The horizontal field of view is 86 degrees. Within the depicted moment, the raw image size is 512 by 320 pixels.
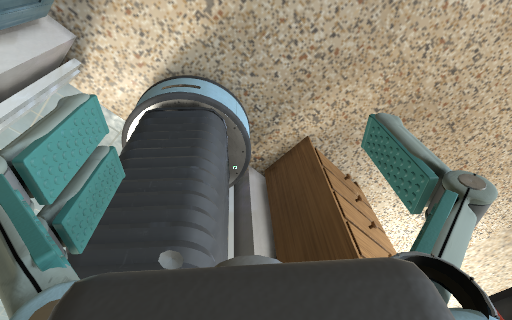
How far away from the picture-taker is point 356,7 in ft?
3.401

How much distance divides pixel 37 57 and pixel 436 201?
1.089 meters

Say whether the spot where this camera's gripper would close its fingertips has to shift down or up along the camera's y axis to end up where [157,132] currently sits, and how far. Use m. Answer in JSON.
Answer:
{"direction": "up", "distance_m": 0.071}

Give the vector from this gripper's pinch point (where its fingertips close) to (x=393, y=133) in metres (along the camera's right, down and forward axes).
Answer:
(0.064, 0.001, -0.018)

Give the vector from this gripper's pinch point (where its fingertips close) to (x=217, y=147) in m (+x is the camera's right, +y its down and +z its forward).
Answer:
(-0.109, -0.025, 0.691)

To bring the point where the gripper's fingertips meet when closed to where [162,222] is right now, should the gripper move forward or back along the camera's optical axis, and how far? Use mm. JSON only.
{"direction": "forward", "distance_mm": 426}

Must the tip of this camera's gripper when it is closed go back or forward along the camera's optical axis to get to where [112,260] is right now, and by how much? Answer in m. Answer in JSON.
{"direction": "forward", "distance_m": 0.353}

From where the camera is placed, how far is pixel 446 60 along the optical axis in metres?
1.180

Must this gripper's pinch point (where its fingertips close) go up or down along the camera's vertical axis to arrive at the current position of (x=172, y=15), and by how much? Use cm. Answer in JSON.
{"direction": "up", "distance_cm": 52.1}

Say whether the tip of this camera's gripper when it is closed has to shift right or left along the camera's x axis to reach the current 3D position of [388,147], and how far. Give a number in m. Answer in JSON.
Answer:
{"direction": "right", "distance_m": 0.062}

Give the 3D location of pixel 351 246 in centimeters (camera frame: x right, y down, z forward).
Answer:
(29.2, 26.4, 83.8)

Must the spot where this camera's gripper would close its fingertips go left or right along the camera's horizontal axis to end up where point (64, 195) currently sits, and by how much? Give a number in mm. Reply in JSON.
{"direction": "left", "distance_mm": 64}

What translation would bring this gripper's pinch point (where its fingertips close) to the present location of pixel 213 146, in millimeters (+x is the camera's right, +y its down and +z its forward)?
(-119, -27, 681)

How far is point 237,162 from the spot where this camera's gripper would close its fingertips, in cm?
99.8

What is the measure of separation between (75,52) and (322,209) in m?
1.122

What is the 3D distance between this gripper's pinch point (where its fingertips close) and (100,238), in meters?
0.512

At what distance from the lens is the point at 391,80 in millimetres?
1217

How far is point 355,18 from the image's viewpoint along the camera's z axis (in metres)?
1.059

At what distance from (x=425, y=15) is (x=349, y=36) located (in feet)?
0.972

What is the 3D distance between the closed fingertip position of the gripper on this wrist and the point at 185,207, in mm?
488
